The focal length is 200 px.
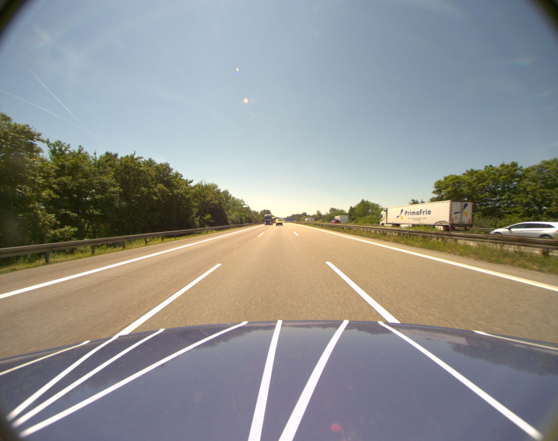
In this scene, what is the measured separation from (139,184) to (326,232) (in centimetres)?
2097

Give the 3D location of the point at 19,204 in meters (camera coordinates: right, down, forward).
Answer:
(-13.28, -0.93, 9.99)

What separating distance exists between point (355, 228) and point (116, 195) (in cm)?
2275

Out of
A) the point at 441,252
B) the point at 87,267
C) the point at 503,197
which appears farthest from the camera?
the point at 503,197

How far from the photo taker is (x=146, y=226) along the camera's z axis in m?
19.9

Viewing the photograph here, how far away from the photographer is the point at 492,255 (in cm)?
685

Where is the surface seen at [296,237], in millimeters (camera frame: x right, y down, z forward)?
(1545, 1344, 18124)

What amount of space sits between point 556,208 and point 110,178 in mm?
47743

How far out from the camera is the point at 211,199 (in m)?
37.4

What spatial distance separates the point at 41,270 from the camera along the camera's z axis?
7.27 metres

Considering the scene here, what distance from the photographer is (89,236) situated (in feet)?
52.1

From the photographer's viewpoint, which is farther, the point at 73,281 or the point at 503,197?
the point at 503,197

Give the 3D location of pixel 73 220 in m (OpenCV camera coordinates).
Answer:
(-14.05, -0.15, 13.31)

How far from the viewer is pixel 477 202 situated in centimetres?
2086

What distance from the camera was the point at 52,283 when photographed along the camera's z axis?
5.62m

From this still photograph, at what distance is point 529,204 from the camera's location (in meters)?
25.8

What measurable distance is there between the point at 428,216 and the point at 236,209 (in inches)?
1901

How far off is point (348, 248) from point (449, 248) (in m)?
4.43

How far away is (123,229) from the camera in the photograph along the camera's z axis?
897 inches

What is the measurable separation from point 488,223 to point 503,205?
64.8 feet

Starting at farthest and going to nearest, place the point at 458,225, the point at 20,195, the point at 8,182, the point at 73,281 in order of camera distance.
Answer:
the point at 458,225 → the point at 20,195 → the point at 8,182 → the point at 73,281

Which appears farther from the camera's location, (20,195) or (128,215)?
(128,215)
